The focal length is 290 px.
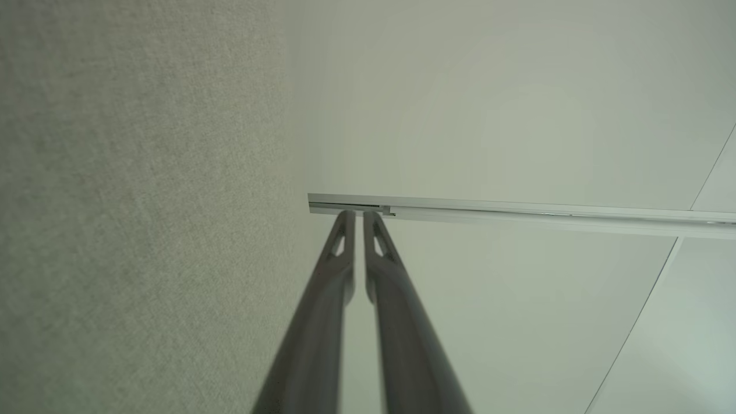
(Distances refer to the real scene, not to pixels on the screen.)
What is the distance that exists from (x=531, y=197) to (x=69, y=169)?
0.80 meters

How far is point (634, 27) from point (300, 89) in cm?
69.8

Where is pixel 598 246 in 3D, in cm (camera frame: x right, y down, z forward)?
(61.2, 10.6, 74.6)

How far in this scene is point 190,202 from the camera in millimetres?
169

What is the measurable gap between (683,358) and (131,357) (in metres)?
1.37

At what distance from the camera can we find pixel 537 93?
604 millimetres

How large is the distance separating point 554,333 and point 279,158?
0.98 meters

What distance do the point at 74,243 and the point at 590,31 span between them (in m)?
0.80

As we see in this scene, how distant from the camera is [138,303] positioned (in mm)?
137

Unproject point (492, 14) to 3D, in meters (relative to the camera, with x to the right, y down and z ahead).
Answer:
(0.250, -0.384, 0.551)

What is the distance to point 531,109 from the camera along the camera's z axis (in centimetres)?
61.9

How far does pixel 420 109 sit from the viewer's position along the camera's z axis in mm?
644

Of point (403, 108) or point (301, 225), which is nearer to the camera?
point (301, 225)

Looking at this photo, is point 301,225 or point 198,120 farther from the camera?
point 301,225

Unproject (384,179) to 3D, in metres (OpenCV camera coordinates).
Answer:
(0.041, -0.069, 0.727)

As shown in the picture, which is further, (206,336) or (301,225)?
(301,225)

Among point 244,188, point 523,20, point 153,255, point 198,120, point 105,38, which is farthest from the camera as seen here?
point 523,20

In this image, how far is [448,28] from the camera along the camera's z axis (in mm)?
569

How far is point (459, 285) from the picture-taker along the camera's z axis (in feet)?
2.76

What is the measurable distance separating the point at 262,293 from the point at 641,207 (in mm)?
890

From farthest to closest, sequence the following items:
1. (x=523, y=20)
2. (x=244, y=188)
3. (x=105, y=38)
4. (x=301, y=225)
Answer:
(x=523, y=20)
(x=301, y=225)
(x=244, y=188)
(x=105, y=38)

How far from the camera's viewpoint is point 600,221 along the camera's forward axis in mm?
712

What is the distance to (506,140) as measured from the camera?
654 mm
